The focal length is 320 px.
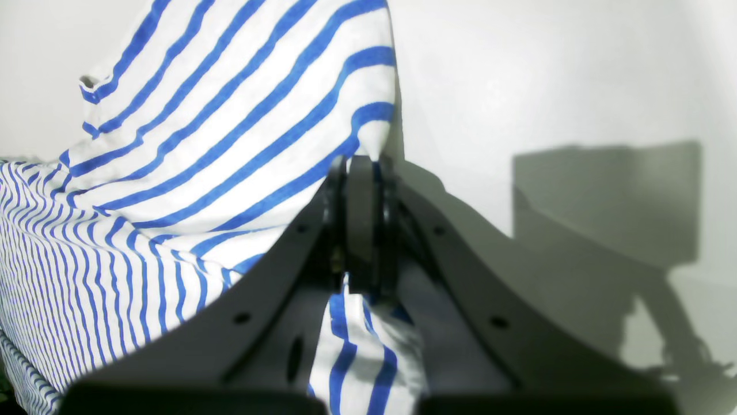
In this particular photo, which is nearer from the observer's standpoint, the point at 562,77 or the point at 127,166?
the point at 562,77

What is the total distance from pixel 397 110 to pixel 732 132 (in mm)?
107

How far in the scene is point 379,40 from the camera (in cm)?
13.1

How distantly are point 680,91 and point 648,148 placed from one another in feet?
0.061

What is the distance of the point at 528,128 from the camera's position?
117mm

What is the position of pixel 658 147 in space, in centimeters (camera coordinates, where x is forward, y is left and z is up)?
(10.1, -9.4, 2.0)

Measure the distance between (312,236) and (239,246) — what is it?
0.316 feet

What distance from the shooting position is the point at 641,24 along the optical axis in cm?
9.8

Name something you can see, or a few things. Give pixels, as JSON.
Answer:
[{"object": "T-shirt", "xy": [230, 115]}]

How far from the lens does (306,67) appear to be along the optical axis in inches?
5.44

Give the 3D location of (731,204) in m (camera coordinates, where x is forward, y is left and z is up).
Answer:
(0.096, -0.113, 0.001)

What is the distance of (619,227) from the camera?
0.359 ft

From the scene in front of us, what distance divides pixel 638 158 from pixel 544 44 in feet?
0.165

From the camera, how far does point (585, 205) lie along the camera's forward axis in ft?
0.370

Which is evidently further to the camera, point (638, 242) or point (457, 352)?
point (638, 242)

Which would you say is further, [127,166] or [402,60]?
[127,166]

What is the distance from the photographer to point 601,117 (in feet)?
0.350

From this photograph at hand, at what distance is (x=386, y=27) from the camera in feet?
0.430
